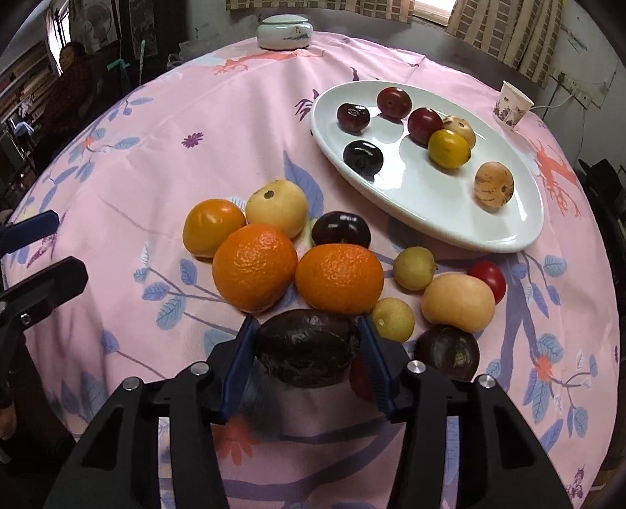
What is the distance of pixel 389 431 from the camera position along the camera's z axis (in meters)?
0.10

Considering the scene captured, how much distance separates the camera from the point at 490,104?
35.8 centimetres

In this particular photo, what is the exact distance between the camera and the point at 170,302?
0.14 metres

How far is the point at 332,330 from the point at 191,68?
54.4cm

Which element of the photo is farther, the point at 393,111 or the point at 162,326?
the point at 393,111

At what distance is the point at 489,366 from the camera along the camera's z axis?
0.12 meters

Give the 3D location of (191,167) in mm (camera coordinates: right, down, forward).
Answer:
(-111, -80, 198)

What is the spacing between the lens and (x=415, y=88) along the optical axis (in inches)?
10.00

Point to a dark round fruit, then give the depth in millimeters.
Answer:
[447,352], 112 millimeters

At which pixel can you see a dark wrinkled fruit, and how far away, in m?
(306, 353), 0.100 m

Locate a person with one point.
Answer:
(70, 74)

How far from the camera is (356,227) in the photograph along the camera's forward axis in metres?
0.14

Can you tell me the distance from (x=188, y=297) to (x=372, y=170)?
15.6 centimetres

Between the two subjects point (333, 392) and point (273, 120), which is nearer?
point (333, 392)

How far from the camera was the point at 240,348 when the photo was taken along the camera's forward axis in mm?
90

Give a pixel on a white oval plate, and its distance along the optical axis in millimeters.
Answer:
(425, 204), 182 millimeters

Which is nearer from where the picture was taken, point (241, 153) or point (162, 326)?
point (162, 326)

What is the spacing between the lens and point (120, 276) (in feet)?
0.46

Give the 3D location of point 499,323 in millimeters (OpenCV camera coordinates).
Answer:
(137, 50, 139)

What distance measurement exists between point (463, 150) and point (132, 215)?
0.30 metres

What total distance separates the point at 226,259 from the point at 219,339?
0.05 metres
